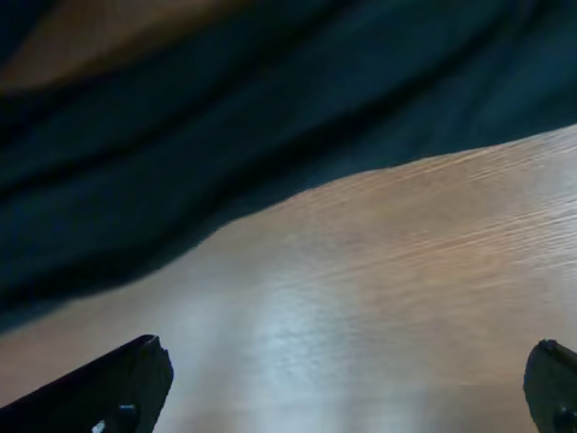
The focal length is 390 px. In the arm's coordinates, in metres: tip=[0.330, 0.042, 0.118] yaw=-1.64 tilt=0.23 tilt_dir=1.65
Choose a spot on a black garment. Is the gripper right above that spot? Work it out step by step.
Black garment: pixel (317, 90)
Going straight down, the gripper lands at: (403, 175)
Error right in the picture ≈ -0.046 m
Error up in the picture ≈ 0.042 m
Picture right, in the arm's axes = (cos(yaw), sin(yaw)) = (cos(-1.64), sin(-1.64)) = (-0.069, -0.998)
Picture up, in the arm's axes = (-sin(yaw), cos(yaw)) = (0.998, -0.069)
Move = error right * picture right + error up * picture up = -0.046 * (-0.069, -0.998) + 0.042 * (0.998, -0.069) = (0.045, 0.043) m
New position = tip + move = (0.330, 0.042) + (0.045, 0.043) = (0.375, 0.085) m
Distance to move = sqrt(0.045^2 + 0.043^2) = 0.062 m
Lined up (within 0.02 m)? 0.062 >= 0.02, so no
